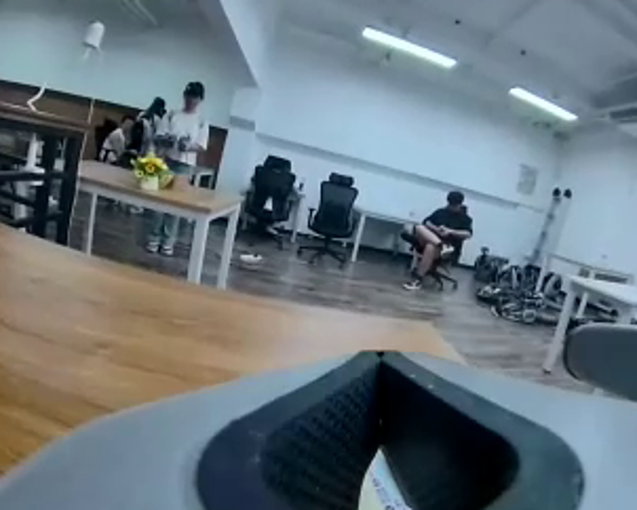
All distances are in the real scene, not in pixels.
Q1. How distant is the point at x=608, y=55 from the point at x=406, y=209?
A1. The distance of the point at x=406, y=209 from the point at x=608, y=55 is about 385 centimetres.

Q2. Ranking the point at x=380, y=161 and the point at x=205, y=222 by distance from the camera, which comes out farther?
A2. Of the point at x=380, y=161 and the point at x=205, y=222, the one farther from the camera is the point at x=380, y=161.

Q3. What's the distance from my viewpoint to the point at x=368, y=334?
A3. The camera is separated from the point at x=368, y=334 by 59 centimetres.

